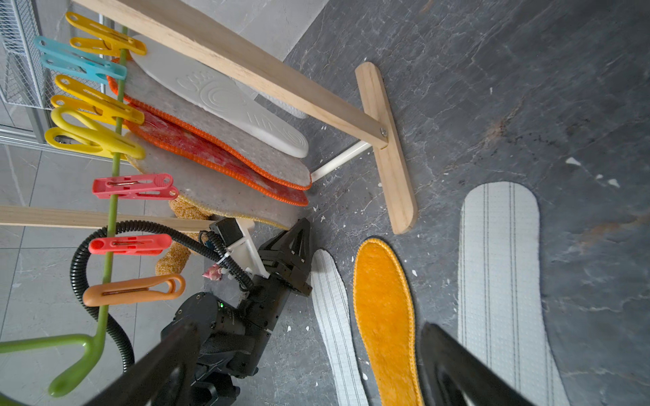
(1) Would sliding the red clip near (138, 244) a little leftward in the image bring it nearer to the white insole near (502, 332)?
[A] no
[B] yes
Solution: A
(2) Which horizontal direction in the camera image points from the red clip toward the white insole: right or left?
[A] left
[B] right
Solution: B
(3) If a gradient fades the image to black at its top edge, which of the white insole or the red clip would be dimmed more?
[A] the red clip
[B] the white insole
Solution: A
